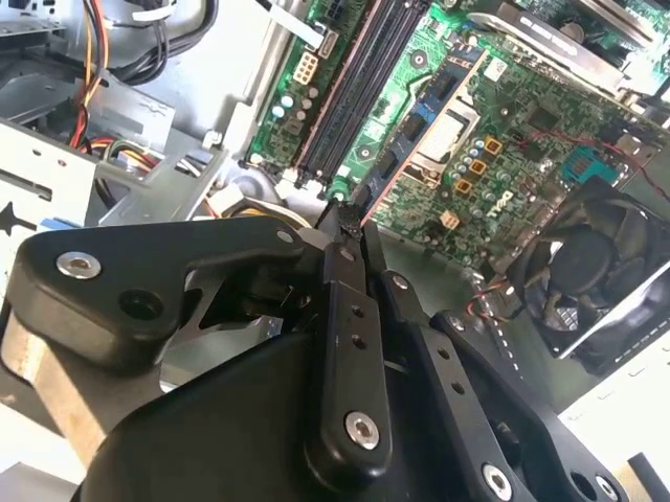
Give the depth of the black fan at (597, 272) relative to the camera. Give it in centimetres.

I'd estimate 24.4 cm.

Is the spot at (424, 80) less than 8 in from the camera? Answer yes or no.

no

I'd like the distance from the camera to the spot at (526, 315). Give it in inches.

Estimated at 12.4 in.

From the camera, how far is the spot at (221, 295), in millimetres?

103 mm.

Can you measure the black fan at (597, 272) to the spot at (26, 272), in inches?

Estimated: 10.8 in.

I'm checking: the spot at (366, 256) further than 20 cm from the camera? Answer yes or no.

no

